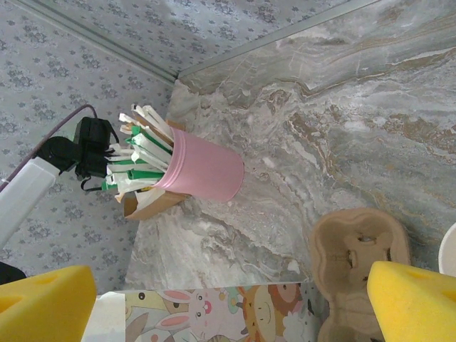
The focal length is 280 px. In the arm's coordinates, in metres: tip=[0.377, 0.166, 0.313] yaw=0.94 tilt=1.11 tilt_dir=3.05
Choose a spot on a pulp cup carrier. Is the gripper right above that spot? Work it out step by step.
Pulp cup carrier: pixel (355, 249)
Going straight down, the gripper lands at: (440, 289)
Offset right in the picture ≈ -0.072 m
Offset up in the picture ≈ 0.048 m
Picture right, in the arm's axes = (cos(yaw), sin(yaw)) = (cos(0.94), sin(0.94)) = (0.590, 0.808)
Picture up, in the arm's axes = (-sin(yaw), cos(yaw)) = (-0.808, 0.590)
Move = offset right * picture right + offset up * picture up = -0.072 * (0.590, 0.808) + 0.048 * (-0.808, 0.590) = (-0.081, -0.030) m
New position = tip + move = (0.377, 0.166) + (-0.081, -0.030) = (0.296, 0.136) m
Distance to move = sqrt((-0.081)^2 + (-0.030)^2) = 0.086 m
Lined up (within 0.02 m)? 0.086 >= 0.02, so no
